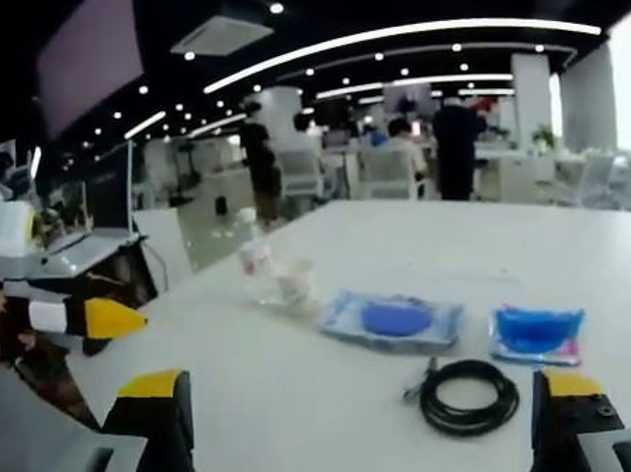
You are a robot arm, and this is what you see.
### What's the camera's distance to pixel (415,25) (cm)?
315.6

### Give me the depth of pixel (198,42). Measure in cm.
274.4

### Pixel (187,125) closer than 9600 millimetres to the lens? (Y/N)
Y.

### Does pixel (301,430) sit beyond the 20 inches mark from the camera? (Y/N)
N.

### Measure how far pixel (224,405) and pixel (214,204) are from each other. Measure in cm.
508.6

